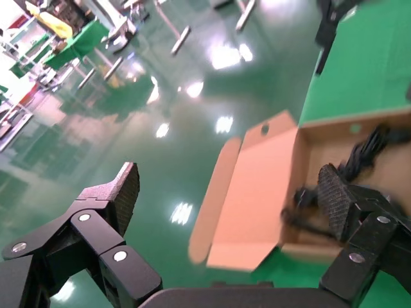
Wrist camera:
Need depth of pixel <374, 184> from the camera. (in cm) Round it. Number only.
43
What depth would a depth sensor at the camera report for the box at <260, 192>? (in cm) Round it. Number only.
56
Please determine whether pixel <279, 142> is closer to the camera than pixel <402, 140>.
No
Along the viewing direction, how far away is pixel <360, 195>? (in cm) Round it. Number only.
12
What depth would a depth sensor at the camera report for pixel <312, 97>? (in cm) Round it. Number only.
63
closer one? pixel <357, 254> / pixel <31, 43>
pixel <357, 254>
